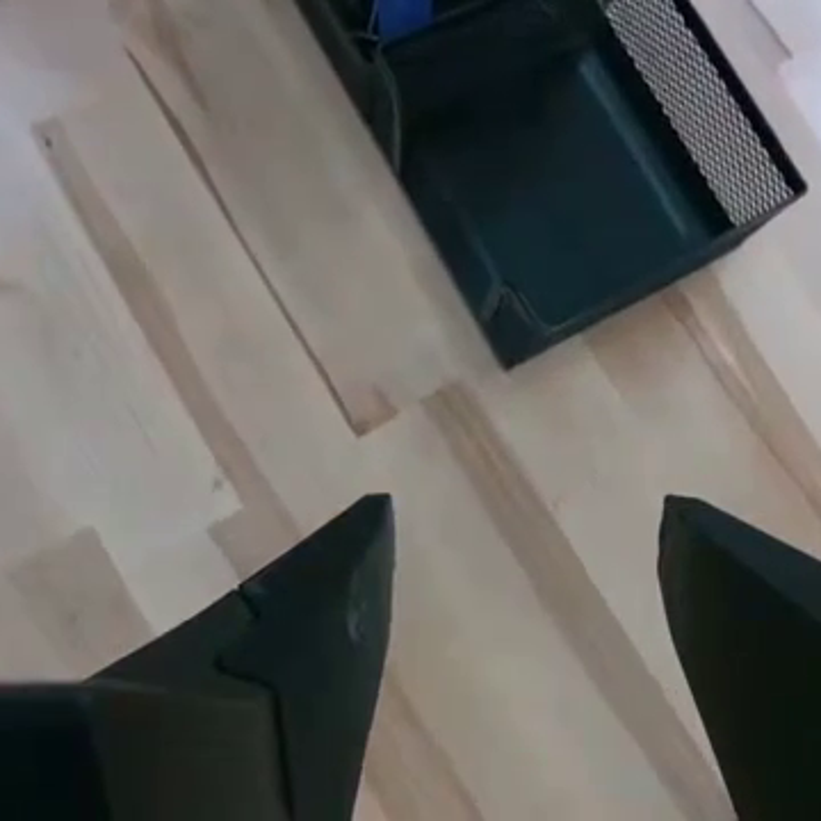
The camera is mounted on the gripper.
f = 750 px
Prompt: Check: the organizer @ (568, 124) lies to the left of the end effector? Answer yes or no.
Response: no

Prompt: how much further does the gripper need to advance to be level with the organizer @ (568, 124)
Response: Projected onto the approach axis, the distance from the fingertips to the organizer @ (568, 124) comes to 20.8 cm.

